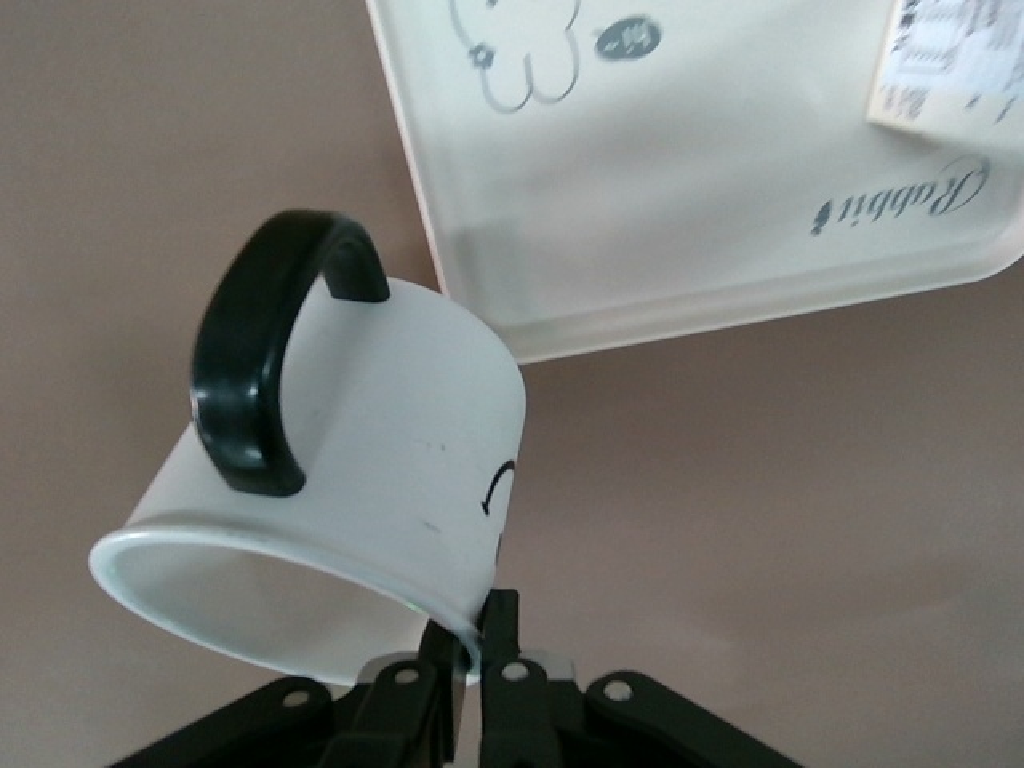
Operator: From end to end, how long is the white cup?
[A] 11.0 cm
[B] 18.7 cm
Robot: A
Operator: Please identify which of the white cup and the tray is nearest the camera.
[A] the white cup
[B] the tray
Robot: A
